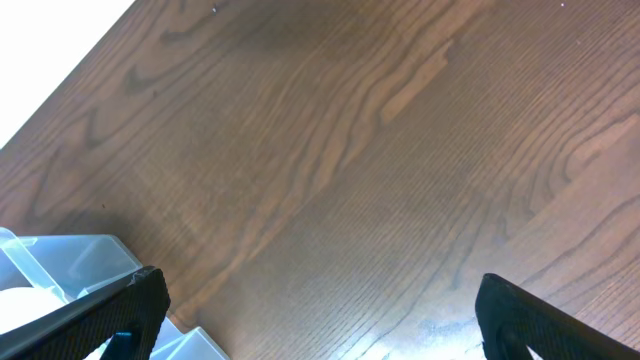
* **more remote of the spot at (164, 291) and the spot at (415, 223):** spot at (415, 223)
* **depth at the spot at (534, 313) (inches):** 3
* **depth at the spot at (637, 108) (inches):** 13
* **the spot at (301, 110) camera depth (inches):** 15
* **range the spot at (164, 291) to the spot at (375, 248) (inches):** 11
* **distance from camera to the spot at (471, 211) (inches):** 14
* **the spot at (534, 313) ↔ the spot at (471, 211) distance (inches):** 12
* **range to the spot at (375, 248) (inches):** 14
